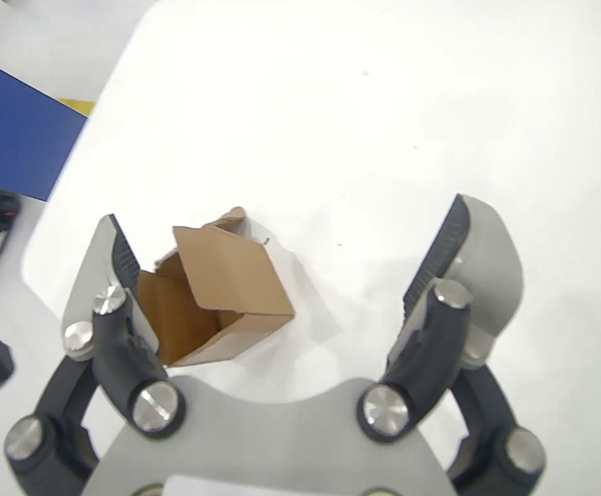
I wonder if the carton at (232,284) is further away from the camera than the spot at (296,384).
No.
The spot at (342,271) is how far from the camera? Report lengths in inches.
Estimated at 11 inches.
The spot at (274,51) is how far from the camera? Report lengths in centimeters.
It's roughly 37 centimeters from the lens.
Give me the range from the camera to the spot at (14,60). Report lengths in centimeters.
The camera is 261 centimeters from the spot at (14,60).
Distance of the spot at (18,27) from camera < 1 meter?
No.
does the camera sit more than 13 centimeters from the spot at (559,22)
Yes.
